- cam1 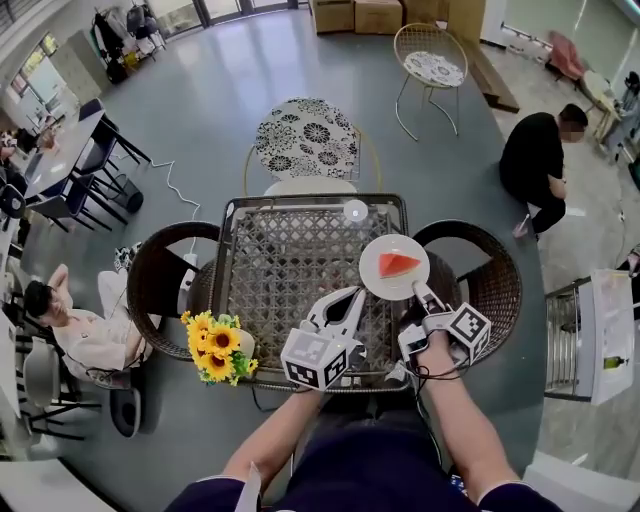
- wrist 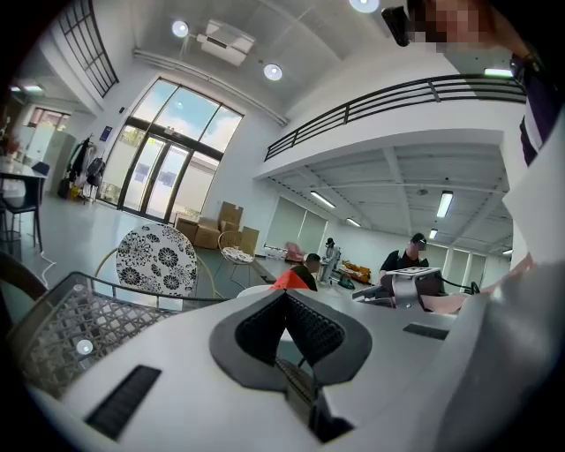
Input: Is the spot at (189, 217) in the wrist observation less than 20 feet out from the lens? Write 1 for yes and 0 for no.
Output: 1
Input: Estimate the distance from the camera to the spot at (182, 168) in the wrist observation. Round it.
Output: I'd estimate 10 feet.
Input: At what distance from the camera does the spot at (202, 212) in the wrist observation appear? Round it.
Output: Roughly 11 feet from the viewpoint.
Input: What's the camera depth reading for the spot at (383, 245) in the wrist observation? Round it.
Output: Around 16 feet.
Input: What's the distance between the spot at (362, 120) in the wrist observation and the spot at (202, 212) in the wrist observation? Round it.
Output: 13 feet
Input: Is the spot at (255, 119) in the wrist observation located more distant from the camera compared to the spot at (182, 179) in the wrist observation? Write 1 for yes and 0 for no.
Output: 1
